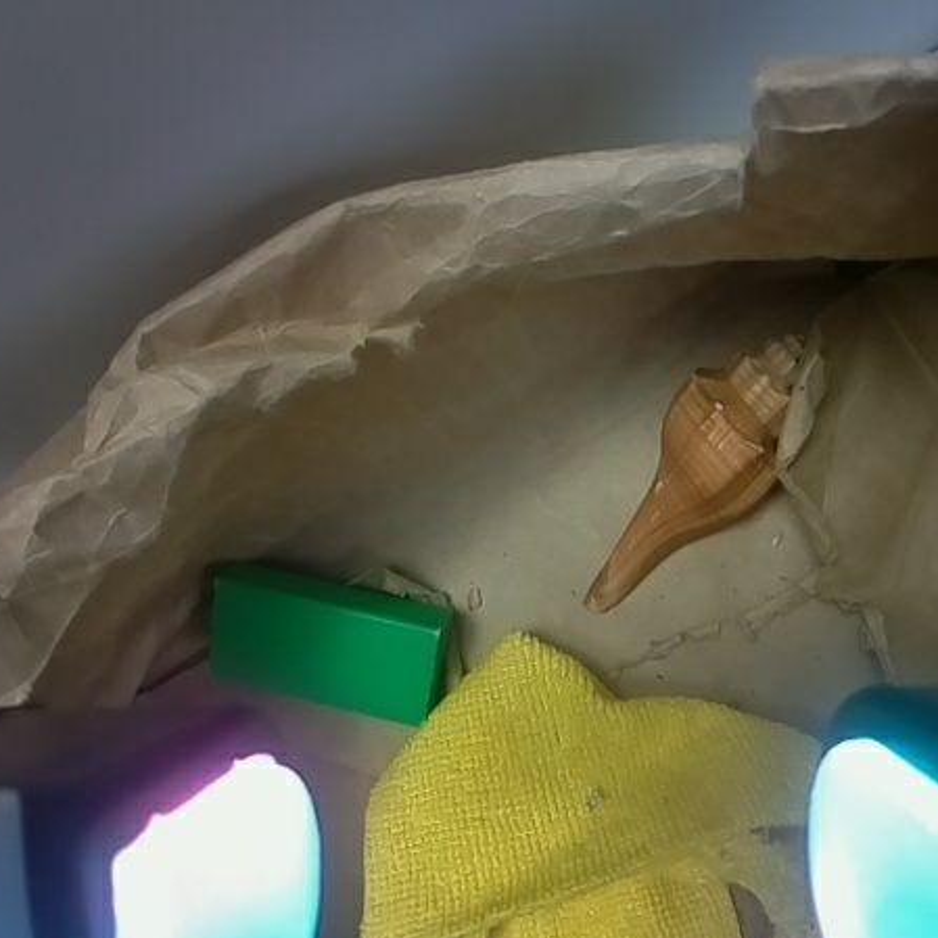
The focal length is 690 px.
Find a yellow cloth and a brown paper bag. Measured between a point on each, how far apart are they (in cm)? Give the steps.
Yellow cloth: at (558, 819), depth ≈ 15.6 cm
Brown paper bag: at (425, 385), depth ≈ 16.9 cm
Gap in the image plane ≈ 10.7 cm
Depth gap = 16.9 − 15.6 = 1.3 cm
Total distance = √(gap in the image plane² + depth gap²) = √(10.7² + 1.3²) = 10.8 cm
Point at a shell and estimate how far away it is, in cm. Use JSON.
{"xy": [721, 427], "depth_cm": 16.9}
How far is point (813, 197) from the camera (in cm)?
10.6
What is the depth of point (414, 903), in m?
0.15
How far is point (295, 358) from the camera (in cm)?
10.6
